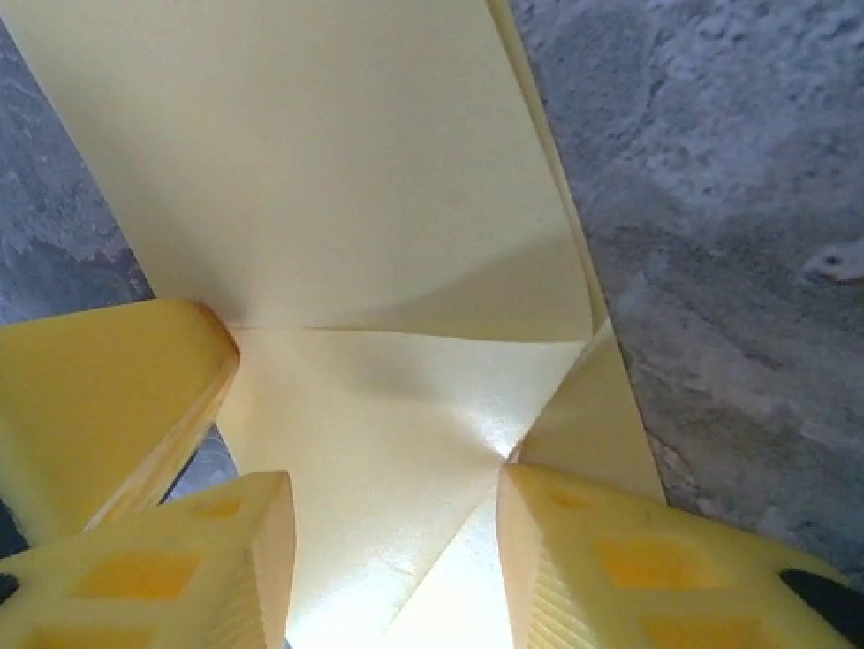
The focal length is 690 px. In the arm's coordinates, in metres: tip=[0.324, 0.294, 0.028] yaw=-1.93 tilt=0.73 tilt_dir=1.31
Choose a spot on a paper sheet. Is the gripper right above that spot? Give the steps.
Paper sheet: pixel (253, 7)
Going straight down, the gripper lands at: (444, 457)
Offset right in the image ≈ -0.030 m
Offset up in the image ≈ 0.060 m
Image right, in the arm's axes = (cos(yaw), sin(yaw)) = (cos(-1.93), sin(-1.93)) = (-0.352, -0.936)
Image up, in the arm's axes = (-sin(yaw), cos(yaw)) = (0.936, -0.352)
Move = offset right × image right + offset up × image up = -0.030 × (-0.352, -0.936) + 0.060 × (0.936, -0.352) = (0.067, 0.007) m
New position = tip + move = (0.324, 0.294) + (0.067, 0.007) = (0.391, 0.301) m
Length of the move = √(0.067² + 0.007²) = 0.067 m
Lined up (within 0.02 m)? 0.067 ≥ 0.02, so no
